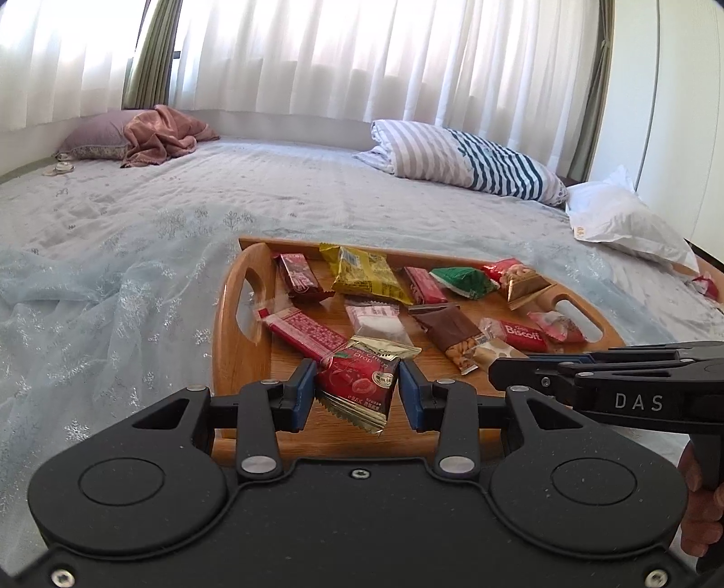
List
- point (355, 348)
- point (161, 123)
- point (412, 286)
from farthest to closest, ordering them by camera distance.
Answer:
1. point (161, 123)
2. point (412, 286)
3. point (355, 348)

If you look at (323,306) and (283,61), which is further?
(283,61)

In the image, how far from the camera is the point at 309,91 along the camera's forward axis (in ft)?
4.45

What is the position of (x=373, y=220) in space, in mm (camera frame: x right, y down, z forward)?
(22, -103, 535)

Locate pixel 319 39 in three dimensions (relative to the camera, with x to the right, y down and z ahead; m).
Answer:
(-0.186, -1.122, 1.236)

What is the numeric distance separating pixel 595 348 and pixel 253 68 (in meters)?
1.62

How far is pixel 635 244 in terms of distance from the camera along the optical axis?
2.614 feet

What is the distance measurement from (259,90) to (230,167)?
811 millimetres

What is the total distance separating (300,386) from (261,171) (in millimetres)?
771

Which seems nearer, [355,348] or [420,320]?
[355,348]

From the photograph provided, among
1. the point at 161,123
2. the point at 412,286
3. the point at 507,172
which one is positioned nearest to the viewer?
the point at 412,286

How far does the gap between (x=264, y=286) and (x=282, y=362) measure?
8.1 cm

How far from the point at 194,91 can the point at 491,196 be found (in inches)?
54.60

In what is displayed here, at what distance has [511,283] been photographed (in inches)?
13.17

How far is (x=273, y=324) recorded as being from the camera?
0.23 m

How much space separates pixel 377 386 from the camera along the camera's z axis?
139 mm

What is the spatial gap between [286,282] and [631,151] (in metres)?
1.73

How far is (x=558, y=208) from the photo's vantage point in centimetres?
129.1

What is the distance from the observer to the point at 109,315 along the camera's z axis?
7.17 inches

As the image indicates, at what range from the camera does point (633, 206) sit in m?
0.82

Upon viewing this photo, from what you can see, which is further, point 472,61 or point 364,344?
point 472,61

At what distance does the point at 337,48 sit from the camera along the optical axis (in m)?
1.27

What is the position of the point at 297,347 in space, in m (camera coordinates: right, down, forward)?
(-0.041, 0.041, 0.218)
